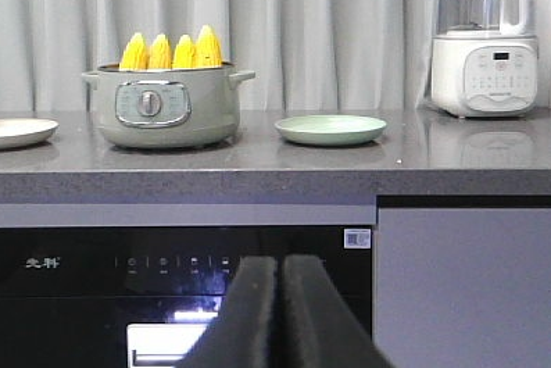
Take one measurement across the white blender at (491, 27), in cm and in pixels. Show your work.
True size ≈ 21.4 cm
Endpoints: (436, 27), (535, 27)
Size in pixels = 535 - 436 = 99 px
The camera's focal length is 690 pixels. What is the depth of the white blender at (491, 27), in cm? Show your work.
Distance from the camera = focal length · true size / size in pixels = 690 · 21.4 / 99 = 149.2 cm
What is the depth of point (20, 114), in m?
1.604
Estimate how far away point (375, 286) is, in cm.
104.0
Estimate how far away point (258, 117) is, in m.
1.477
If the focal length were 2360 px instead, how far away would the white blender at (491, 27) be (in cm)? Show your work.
Distance from the camera = focal length · true size / size in pixels = 2360 · 21.4 / 99 = 510.1 cm
